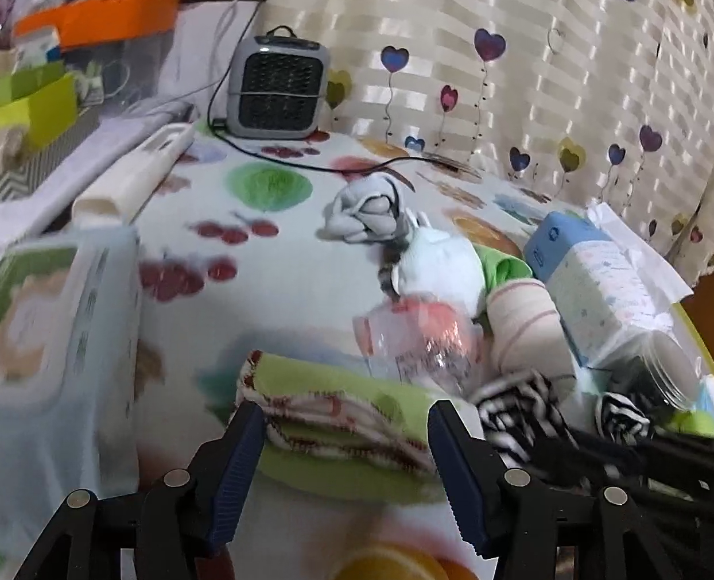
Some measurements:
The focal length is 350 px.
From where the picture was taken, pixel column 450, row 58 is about 49.9 cm away.
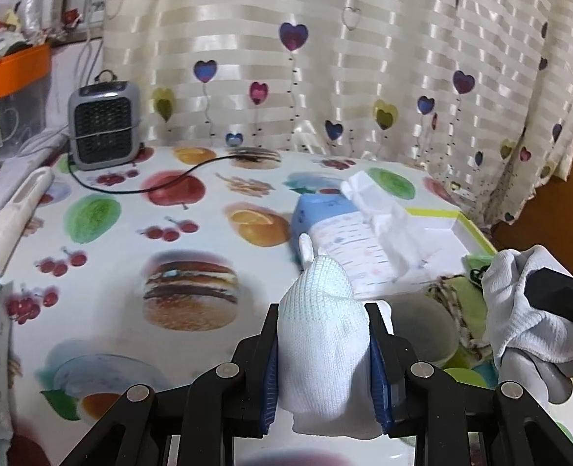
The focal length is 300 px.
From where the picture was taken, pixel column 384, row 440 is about 18.1 cm away.
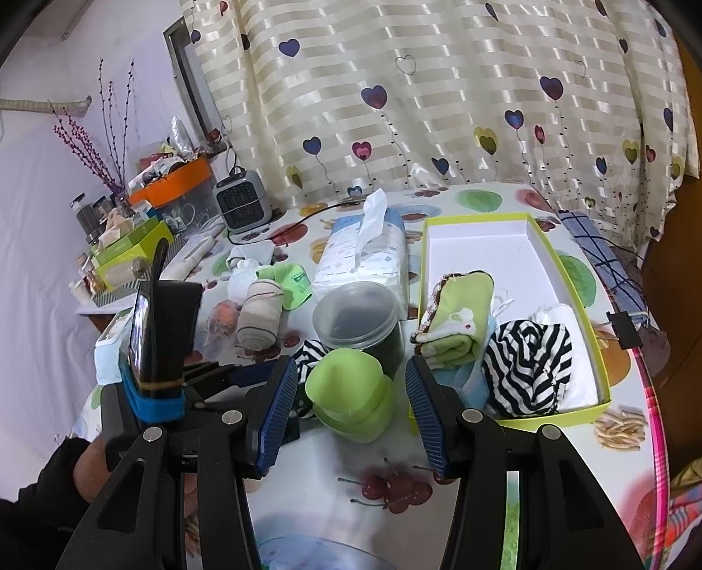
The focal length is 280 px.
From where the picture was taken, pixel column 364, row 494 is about 15.5 cm away.
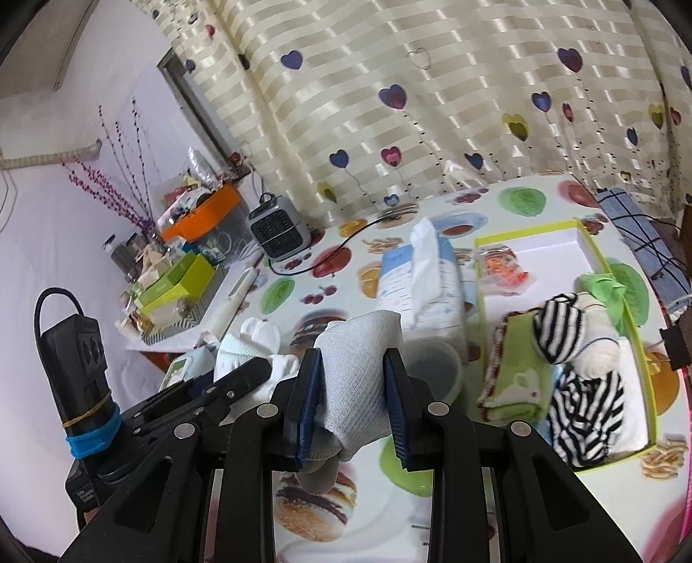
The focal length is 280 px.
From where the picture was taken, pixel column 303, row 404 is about 8.2 cm away.
